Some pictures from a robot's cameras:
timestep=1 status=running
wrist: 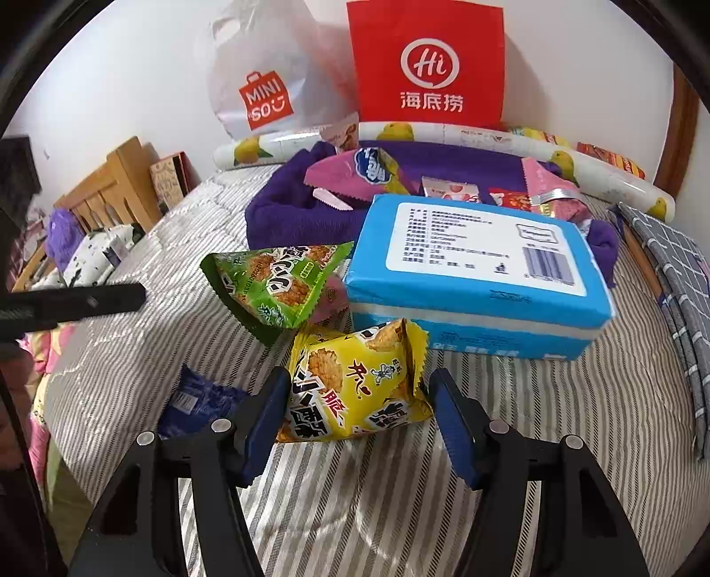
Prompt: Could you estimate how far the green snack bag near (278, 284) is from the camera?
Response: Around 13.5 centimetres

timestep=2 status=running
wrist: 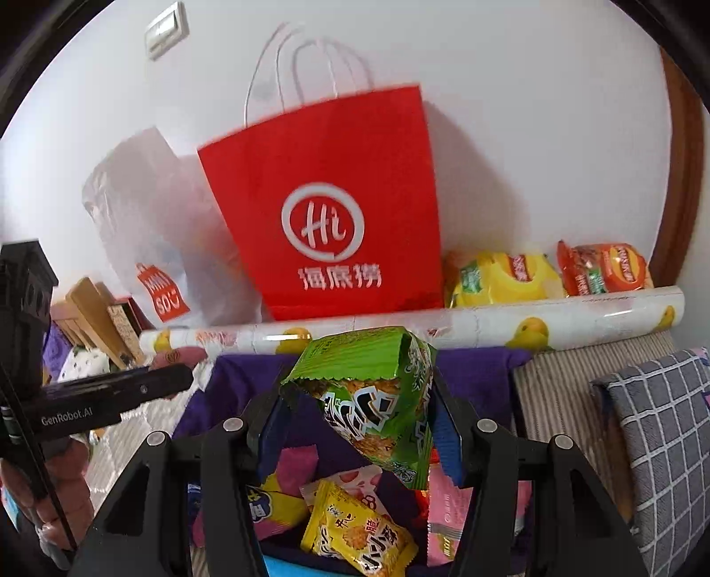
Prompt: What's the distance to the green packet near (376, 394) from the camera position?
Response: Around 7.6 centimetres

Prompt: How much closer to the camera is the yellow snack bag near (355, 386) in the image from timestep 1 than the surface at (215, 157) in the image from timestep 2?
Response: 11.5 centimetres

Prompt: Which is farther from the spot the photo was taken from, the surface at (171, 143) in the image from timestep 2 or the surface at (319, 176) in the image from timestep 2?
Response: The surface at (171, 143) in the image from timestep 2

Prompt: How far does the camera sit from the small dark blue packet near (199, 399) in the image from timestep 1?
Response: Around 13.7 centimetres

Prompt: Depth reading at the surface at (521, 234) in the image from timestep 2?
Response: Around 34.1 centimetres

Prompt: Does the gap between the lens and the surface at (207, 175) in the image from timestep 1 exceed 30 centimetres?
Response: Yep

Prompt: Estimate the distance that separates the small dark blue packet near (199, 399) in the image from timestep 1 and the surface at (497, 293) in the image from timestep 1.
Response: Around 17.6 centimetres

